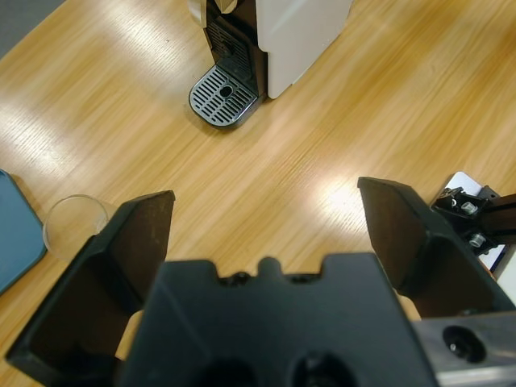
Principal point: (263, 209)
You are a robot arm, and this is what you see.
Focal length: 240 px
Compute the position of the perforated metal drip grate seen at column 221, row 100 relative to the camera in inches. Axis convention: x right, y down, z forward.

(-2.4, -6.1, 13.5)

